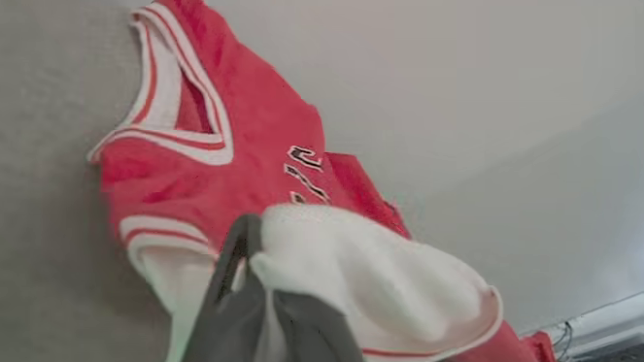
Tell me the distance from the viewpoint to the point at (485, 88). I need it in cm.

58.9 cm

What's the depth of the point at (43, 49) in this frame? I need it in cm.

20.0 cm

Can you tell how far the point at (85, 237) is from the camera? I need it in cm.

17.1 cm

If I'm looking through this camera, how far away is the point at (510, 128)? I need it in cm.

64.9 cm

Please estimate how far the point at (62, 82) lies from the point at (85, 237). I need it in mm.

75 mm

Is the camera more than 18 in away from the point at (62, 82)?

no

